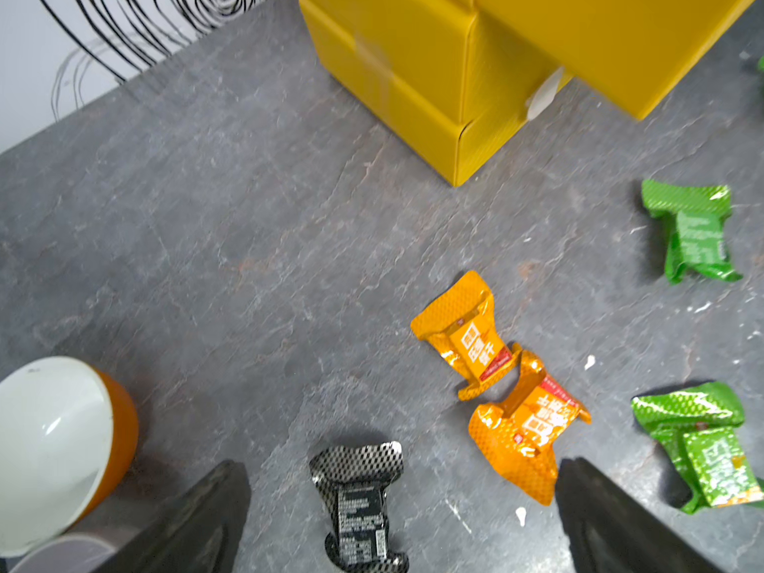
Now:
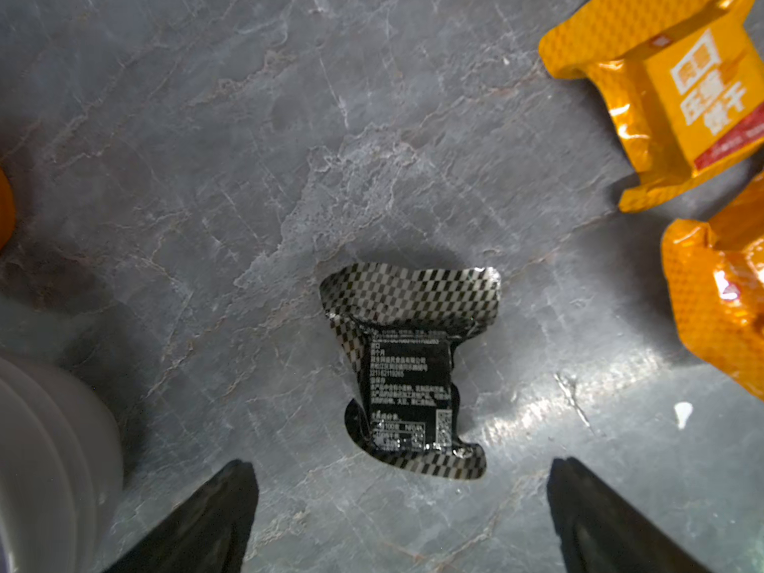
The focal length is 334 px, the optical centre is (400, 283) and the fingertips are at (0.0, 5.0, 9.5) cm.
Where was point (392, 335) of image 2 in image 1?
[349, 487]
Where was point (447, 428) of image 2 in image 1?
[383, 543]
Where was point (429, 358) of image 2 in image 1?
[369, 499]
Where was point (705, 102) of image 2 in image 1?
[478, 351]
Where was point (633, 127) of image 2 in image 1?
[456, 360]
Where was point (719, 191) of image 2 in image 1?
[507, 384]
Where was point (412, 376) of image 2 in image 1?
[361, 511]
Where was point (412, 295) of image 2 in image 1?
[357, 462]
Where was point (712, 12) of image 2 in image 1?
[475, 312]
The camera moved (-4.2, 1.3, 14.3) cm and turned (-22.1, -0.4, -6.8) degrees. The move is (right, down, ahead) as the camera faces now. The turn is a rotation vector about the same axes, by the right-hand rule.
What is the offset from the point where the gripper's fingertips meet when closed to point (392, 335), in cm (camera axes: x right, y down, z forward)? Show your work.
Same point in image 1: (349, 487)
Lens distortion: small
Corrected for the turn = (349, 487) rotated by (22.1, 0.4, 6.8) degrees = (344, 332)
Shift in x = 344 - 392 = -48 px
Pixels from centre = 344 - 400 = -56 px
Depth = (focal length * move right - pixels from centre * move ahead) / shift = (334 * (-4.2) - (-56) * 14.3) / (-48) = (-1402.8 - (-800.8)) / (-48) = -602 / (-48) = 12.5 cm
Right of the camera = (x - centre x) * depth / focal length = (392 - 400) * 12.5 / 334 = -0.3 cm
Down from the camera = (y - centre y) * depth / focal length = (335 - 283) * 12.5 / 334 = 1.9 cm
From the fingertips = (right, down, depth) - fingertips = (-0.3, 1.9, 12.5) - (0.0, 5.0, 9.5) = (-0.3, -3.1, 3.0) cm
If I closed now, would that point be between the fingertips? no
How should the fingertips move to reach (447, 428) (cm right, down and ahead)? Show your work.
Same point in image 1: (383, 543)
Lens distortion: small
Corrected for the turn = (383, 543) rotated by (22.1, 0.4, 6.8) degrees = (370, 375)
Shift in x = 370 - 447 = -77 px
Pixels from centre = 370 - 400 = -30 px
Depth = (focal length * move right - pixels from centre * move ahead) / shift = (334 * (-4.2) - (-30) * 14.3) / (-77) = (-1402.8 - (-429)) / (-77) = -973.8 / (-77) = 12.6 cm
Right of the camera ≈ 1.8 cm
Down from the camera ≈ 5.1 cm
From the fingertips = (right, down, depth) - fingertips = (1.8, 5.1, 12.6) - (0.0, 5.0, 9.5) = (1.8, 0.1, 3.1) cm
If I closed now, would that point be between the fingertips? no
